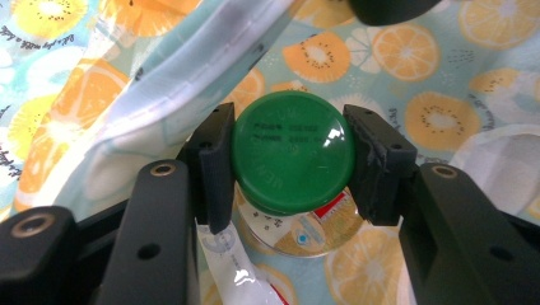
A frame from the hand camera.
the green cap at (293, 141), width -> 3.5 centimetres wide.
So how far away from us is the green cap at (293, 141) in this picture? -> I'd estimate 8.0 centimetres.
